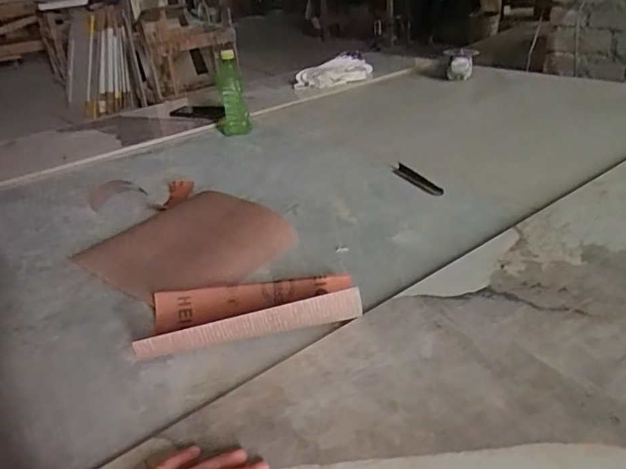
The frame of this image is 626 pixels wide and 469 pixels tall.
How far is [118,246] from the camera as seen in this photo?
77.5 centimetres

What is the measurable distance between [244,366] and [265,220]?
0.261 meters

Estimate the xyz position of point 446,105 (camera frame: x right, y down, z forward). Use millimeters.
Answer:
(317, -307, 1242)

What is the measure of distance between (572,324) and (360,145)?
639 mm

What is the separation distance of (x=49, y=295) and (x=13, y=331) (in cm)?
7.5

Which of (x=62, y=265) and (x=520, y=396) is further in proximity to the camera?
(x=62, y=265)

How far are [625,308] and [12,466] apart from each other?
0.609 m

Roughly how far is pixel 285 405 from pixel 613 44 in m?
1.503

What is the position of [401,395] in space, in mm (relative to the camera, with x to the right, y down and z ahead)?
(80, 146, 474)

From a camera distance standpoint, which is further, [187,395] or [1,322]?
[1,322]

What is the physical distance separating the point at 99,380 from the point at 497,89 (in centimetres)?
120.3

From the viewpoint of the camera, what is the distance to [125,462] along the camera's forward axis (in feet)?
1.442

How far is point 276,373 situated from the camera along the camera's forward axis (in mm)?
518

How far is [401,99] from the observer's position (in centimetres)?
134.7

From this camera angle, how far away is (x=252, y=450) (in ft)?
1.426

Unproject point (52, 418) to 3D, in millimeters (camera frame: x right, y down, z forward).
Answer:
(-250, 176, 503)

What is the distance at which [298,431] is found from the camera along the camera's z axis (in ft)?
1.477

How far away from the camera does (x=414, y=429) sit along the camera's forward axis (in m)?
0.438

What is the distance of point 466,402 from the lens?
18.04 inches

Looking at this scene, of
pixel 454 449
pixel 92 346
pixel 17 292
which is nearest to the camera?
pixel 454 449

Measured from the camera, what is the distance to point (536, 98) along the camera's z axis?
127.0 cm

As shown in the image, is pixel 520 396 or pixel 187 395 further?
pixel 187 395

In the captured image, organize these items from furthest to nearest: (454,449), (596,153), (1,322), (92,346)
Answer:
(596,153) > (1,322) > (92,346) > (454,449)
